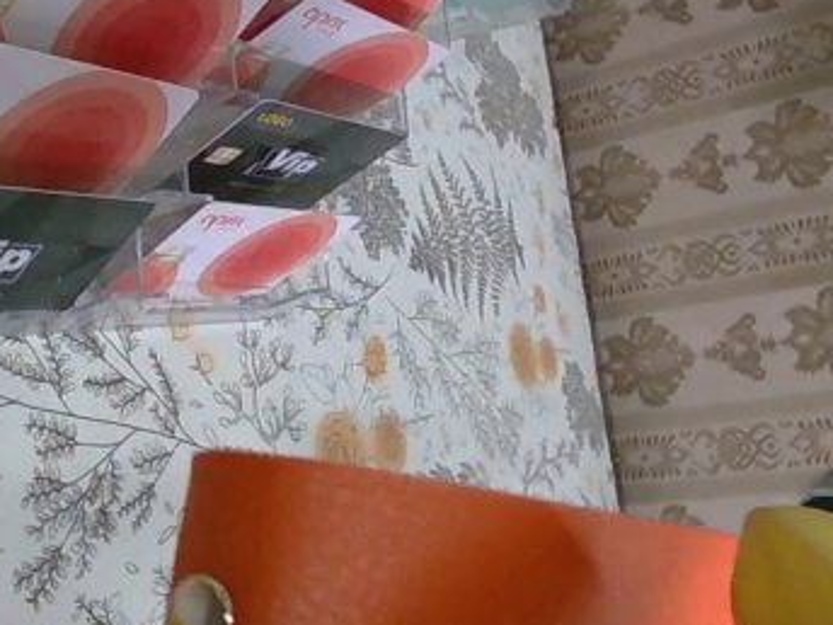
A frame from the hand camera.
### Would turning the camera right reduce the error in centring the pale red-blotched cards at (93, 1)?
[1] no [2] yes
1

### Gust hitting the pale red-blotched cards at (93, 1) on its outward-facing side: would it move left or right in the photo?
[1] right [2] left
1

